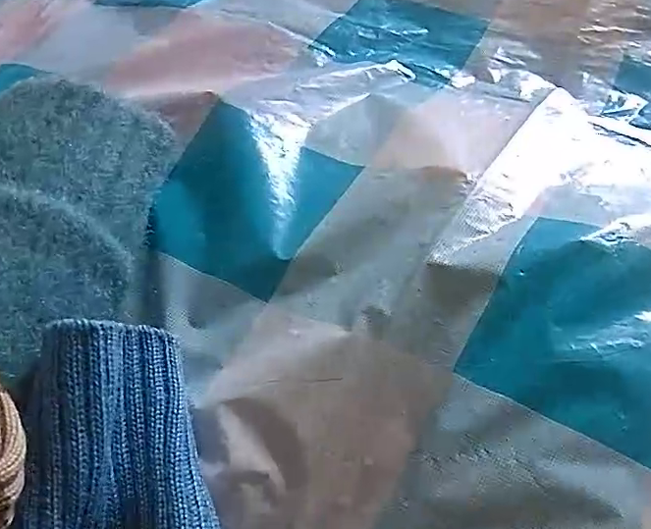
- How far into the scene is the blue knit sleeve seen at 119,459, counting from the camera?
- Roughly 13.4 centimeters.
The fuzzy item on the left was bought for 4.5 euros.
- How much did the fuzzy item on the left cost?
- It cost 4.5 euros.
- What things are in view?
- There is a shiny checked sheet, a fuzzy grey-green fabric item, a blue ribbed knit item, and part of a tan knit item.
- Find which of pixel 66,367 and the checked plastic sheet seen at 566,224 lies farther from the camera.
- The checked plastic sheet seen at 566,224, by depth.
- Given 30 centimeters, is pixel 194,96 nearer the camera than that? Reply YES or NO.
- YES
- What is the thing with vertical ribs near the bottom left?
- It looks like a blue knitted cuff or sleeve.
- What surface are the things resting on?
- A shiny checked plastic sheet
